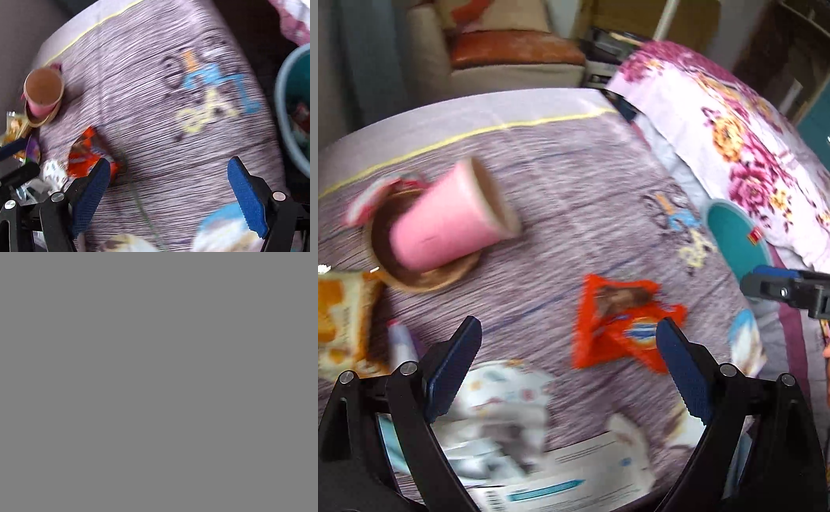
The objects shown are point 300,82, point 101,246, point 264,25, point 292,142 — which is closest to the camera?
point 292,142

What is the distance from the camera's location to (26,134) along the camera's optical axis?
0.326 meters

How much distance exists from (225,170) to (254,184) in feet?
0.314

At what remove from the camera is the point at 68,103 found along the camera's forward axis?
12.34 inches

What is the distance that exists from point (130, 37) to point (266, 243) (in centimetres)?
31.6

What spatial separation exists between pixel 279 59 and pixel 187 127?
2.459 feet

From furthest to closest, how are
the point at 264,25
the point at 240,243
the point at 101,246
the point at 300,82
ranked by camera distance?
the point at 264,25 > the point at 300,82 > the point at 101,246 > the point at 240,243

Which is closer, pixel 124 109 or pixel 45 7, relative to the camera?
pixel 124 109

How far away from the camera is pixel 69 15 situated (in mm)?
780

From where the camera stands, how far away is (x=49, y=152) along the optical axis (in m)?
0.306

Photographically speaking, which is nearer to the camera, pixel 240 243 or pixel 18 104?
pixel 240 243

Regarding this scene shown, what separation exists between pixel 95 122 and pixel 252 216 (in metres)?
0.240

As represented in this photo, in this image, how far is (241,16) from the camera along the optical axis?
77.1cm

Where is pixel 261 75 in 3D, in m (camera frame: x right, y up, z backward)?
(0.464, 0.218, -0.684)

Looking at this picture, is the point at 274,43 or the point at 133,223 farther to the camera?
the point at 274,43

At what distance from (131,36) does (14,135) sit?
328 mm

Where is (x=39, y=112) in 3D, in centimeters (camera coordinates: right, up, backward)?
(-20.8, 2.1, -28.2)

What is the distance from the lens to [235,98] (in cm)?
18.6

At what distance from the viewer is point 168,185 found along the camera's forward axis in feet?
0.643

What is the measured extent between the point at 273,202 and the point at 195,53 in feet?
0.675

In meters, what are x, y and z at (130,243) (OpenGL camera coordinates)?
(-0.033, -0.146, -0.194)

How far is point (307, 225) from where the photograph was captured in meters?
0.052

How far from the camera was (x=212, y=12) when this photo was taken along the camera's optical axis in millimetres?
229
